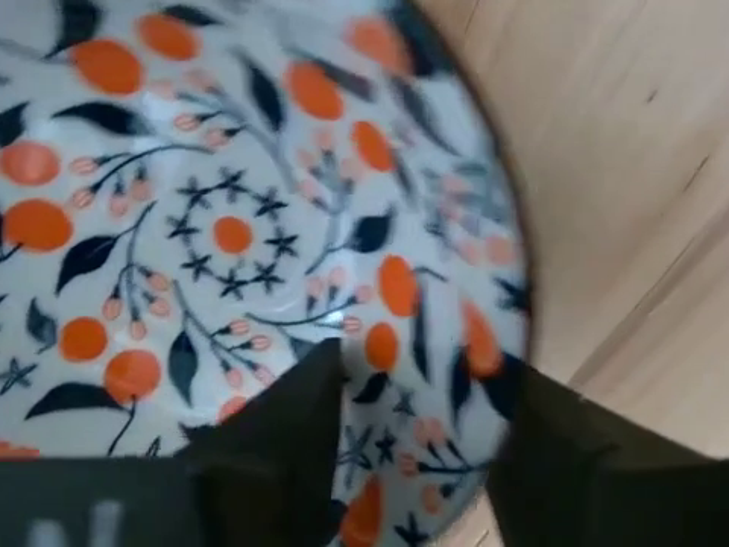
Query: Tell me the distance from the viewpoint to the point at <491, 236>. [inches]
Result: 2.6
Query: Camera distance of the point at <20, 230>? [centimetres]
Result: 10.5
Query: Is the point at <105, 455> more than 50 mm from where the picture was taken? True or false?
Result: True
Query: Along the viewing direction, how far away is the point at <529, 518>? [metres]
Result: 0.074
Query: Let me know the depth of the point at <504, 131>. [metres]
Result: 0.108
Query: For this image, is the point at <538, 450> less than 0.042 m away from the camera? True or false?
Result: False
